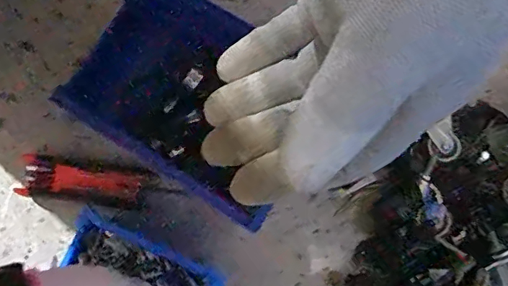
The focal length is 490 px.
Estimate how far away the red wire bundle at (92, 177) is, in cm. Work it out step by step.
Edge pixels: (25, 167), (153, 182)
Actual size ≈ 12.5 cm
Apparent size = √((153 - 25)² + (182 - 167)²) = 129 px
Distance = focal length · actual size / apparent size = 490 · 12.5 / 129 = 47.5 cm
